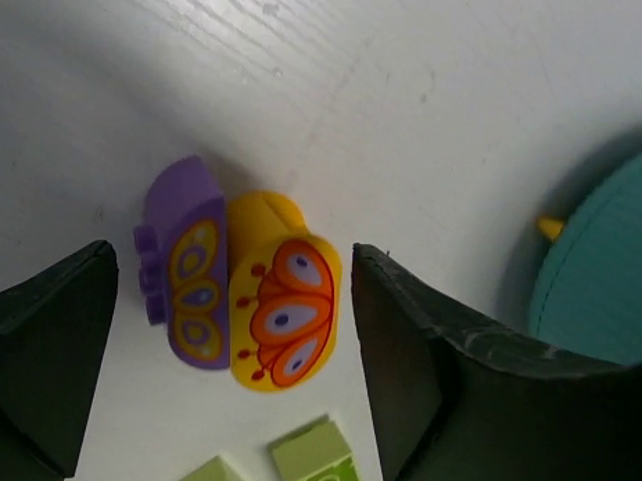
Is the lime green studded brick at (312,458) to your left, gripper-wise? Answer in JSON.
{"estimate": false}
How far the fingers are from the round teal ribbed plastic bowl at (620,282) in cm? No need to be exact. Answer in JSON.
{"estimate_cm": 15}
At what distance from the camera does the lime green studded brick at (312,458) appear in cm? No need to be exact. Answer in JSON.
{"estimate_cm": 24}
